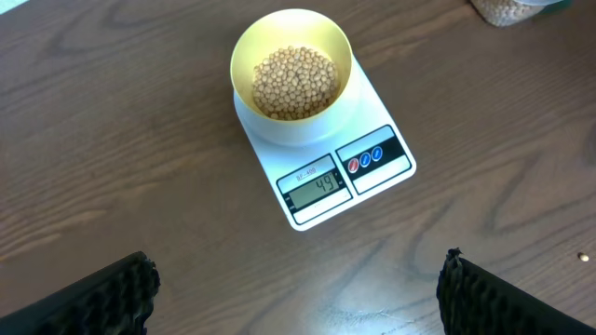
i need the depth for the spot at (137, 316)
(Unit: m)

about 0.090m

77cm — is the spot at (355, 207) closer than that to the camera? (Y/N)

Y

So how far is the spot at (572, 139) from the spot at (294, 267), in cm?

about 33.9cm

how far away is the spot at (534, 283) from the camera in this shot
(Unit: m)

about 0.306m

